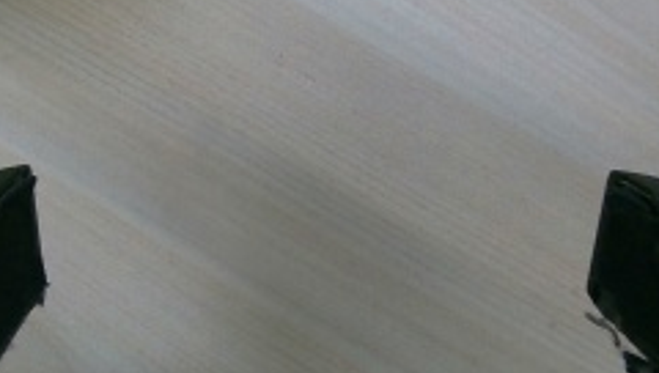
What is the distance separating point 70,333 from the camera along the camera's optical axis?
0.541 ft

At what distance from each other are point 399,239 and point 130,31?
0.326 feet

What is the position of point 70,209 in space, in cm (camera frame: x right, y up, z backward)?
(-7.5, -0.7, -16.6)

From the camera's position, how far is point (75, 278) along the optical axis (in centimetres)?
16.5

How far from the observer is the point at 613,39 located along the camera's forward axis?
185 millimetres

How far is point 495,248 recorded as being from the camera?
0.179 m

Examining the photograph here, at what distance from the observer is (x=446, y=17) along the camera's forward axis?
7.05 inches

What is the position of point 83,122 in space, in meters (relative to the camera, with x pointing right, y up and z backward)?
(-0.072, 0.019, -0.166)

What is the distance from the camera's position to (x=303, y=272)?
0.567 feet

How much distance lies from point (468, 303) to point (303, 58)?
0.085m

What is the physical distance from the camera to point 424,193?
17.7 cm

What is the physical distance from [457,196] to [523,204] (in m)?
0.019

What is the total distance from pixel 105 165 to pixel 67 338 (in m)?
0.050

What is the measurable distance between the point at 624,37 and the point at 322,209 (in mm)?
103

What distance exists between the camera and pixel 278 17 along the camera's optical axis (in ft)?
0.569

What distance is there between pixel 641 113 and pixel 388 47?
76mm

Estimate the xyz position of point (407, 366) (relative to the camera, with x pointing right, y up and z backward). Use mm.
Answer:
(22, -51, -176)

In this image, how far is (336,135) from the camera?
17.5 cm
